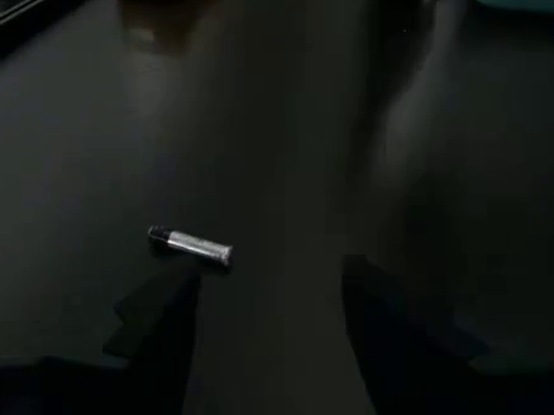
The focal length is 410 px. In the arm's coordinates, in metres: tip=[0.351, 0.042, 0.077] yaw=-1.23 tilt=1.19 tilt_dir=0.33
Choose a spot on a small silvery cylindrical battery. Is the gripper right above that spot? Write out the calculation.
Small silvery cylindrical battery: at (177, 241)
Where the gripper would land: (250, 399)
Gap right in the image ≈ -0.035 m
Gap up in the image ≈ 0.076 m
Image right, in the arm's axes = (cos(yaw), sin(yaw)) = (cos(-1.23), sin(-1.23)) = (0.334, -0.942)
Image up, in the arm's axes = (-sin(yaw), cos(yaw)) = (0.942, 0.334)
Move = gap right · image right + gap up · image up = -0.035 · (0.334, -0.942) + 0.076 · (0.942, 0.334) = (0.060, 0.058) m
Target = tip + move = (0.351, 0.042) + (0.060, 0.058) = (0.411, 0.100) m
Distance to move = √(0.060² + 0.058²) = 0.083 m
Lined up (within 0.02 m)? 0.083 ≥ 0.02, so no
